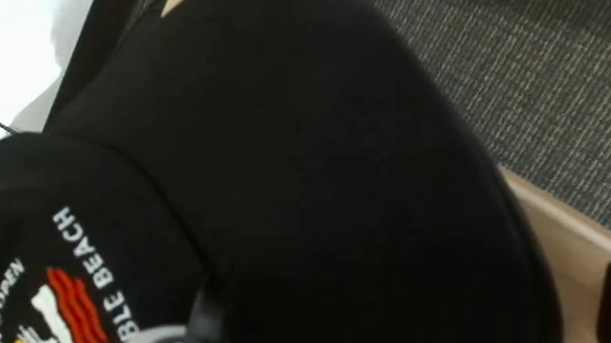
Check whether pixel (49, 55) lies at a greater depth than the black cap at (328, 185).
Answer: Yes.
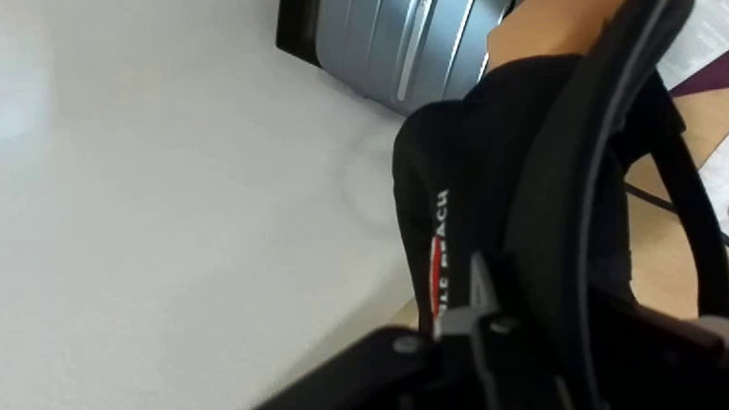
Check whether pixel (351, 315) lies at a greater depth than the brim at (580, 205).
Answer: Yes.
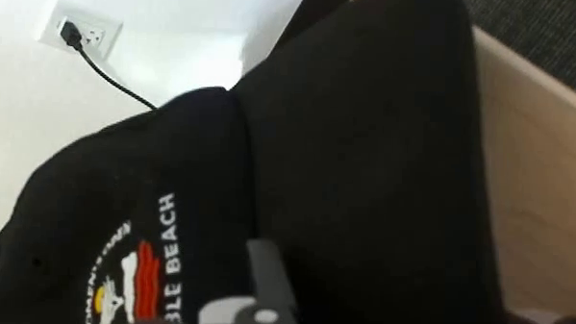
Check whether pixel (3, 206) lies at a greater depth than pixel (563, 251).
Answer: Yes.
